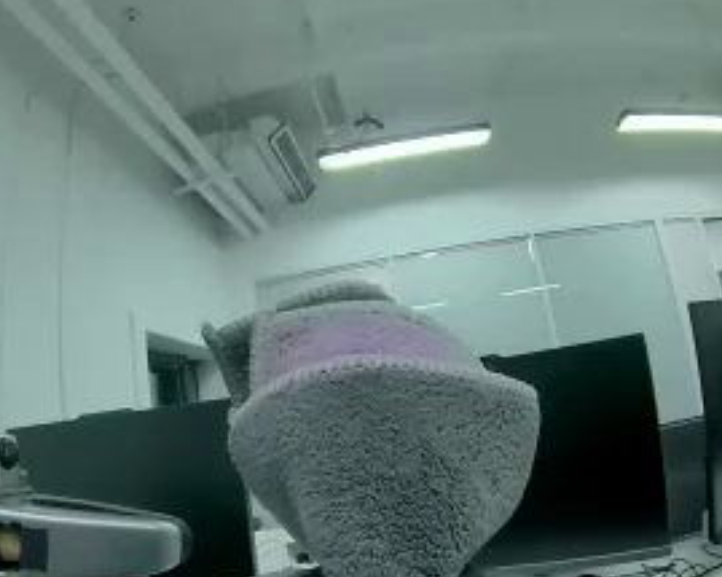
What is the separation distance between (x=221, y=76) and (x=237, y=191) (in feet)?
2.774

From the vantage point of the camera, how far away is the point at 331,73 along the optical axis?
10.032 feet

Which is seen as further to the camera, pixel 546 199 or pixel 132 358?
pixel 546 199

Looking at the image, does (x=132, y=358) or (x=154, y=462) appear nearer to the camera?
(x=154, y=462)

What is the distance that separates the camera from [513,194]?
3.427 metres

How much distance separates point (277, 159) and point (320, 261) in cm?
90.9

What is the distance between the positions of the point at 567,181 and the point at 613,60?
1114 mm

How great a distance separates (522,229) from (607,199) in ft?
2.888

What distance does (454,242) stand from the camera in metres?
3.378

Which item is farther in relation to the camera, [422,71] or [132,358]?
[422,71]

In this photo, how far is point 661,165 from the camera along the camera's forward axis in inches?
130.64

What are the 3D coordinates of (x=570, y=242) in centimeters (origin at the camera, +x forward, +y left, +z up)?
(323.4, -175.9, 43.1)

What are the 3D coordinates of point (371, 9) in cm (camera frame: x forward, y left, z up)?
(254.1, -5.1, 187.3)

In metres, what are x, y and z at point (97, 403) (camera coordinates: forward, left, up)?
(1.736, 1.284, -0.513)

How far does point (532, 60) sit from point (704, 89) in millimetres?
1876

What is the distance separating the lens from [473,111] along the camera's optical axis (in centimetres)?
365.6

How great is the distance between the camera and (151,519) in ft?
0.534

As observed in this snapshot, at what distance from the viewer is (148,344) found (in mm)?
2513

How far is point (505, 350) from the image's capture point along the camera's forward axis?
305.9 centimetres

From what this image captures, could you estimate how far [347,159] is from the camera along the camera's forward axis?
2.848 meters

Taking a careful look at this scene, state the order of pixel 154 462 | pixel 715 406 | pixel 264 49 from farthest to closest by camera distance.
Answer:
pixel 264 49
pixel 154 462
pixel 715 406

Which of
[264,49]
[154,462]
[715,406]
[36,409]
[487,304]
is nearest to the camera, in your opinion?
[715,406]

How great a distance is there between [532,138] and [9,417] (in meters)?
4.143
